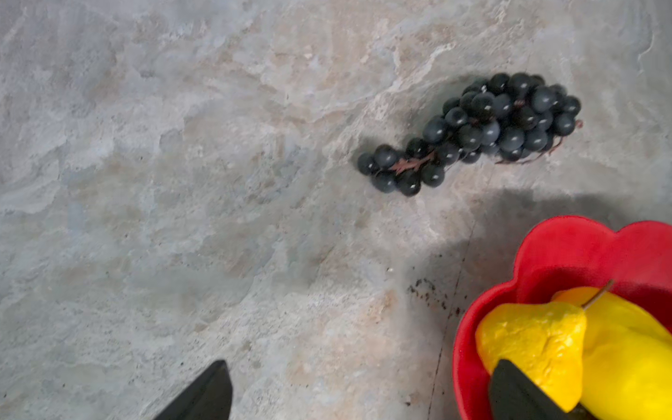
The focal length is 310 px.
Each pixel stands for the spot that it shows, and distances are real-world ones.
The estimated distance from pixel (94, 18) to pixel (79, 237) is 8 inches.
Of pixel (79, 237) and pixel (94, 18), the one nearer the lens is pixel (79, 237).
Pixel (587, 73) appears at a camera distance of 12 inches.
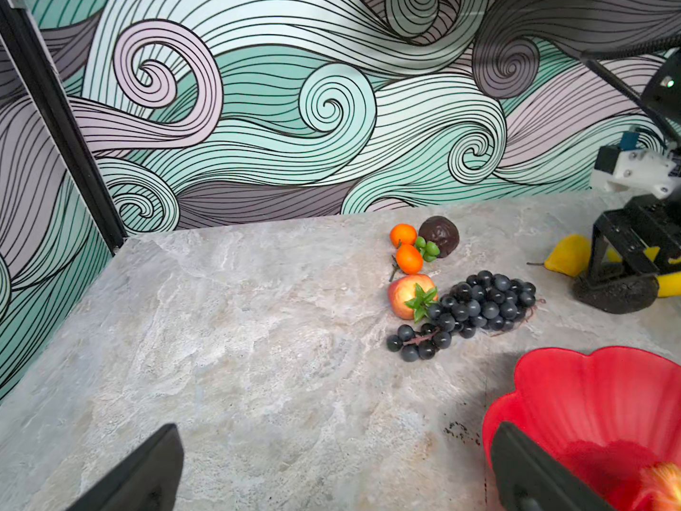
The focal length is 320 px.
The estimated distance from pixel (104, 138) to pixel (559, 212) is 33 inches.
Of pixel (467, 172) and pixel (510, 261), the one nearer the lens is pixel (510, 261).
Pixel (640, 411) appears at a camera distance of 12 inches.
